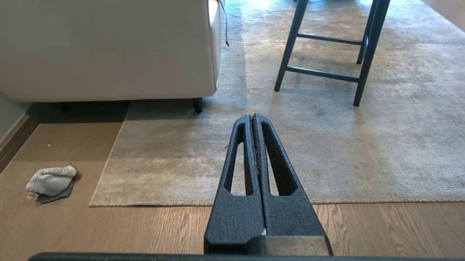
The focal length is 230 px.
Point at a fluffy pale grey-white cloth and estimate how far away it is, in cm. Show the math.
Location: (51, 179)
Edges: (49, 168), (53, 195)
Size in the image = √((53 - 49)² + (195 - 168)²) = 27 px
Actual size ≈ 9.7 cm
Distance from the camera = focal length · actual size / size in the image = 230 · 9.7 / 27 = 82.6 cm
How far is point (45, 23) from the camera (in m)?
0.70
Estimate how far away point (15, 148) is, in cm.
95.5
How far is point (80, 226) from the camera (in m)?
0.76
